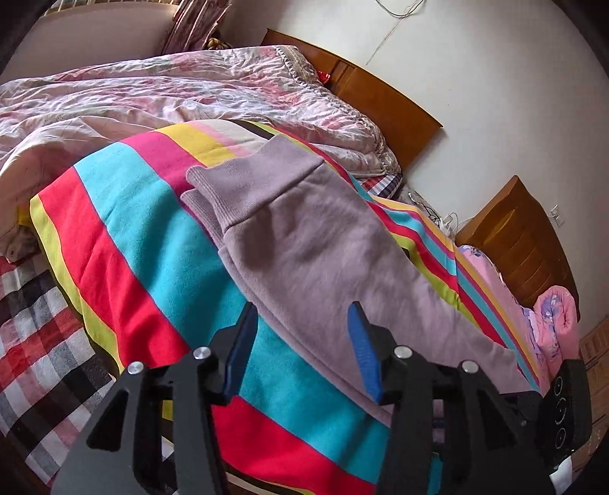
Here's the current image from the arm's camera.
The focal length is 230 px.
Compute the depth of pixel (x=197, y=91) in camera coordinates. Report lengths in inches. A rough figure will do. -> 27 inches
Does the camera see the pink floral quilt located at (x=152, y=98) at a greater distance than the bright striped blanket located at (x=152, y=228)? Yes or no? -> yes
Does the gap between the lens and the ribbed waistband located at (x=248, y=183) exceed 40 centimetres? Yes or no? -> no
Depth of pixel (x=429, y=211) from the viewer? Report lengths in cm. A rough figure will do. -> 135 centimetres
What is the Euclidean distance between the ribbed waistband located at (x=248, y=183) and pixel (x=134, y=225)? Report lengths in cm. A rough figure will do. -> 10 centimetres
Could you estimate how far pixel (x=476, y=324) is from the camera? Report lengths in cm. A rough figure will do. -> 33 centimetres
